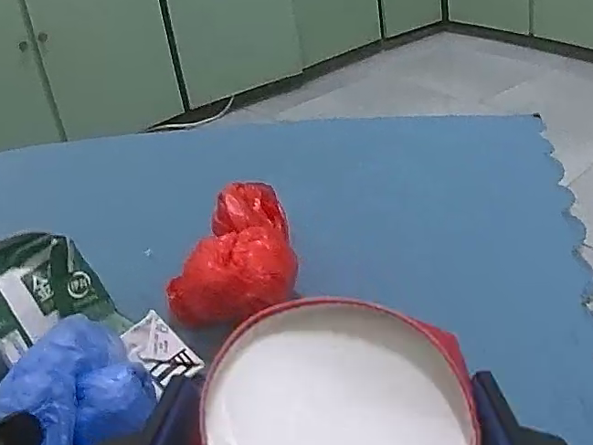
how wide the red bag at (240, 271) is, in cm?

roughly 5.0 centimetres

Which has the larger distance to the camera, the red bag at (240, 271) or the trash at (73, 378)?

the red bag

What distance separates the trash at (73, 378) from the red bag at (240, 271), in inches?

roughly 3.6 inches

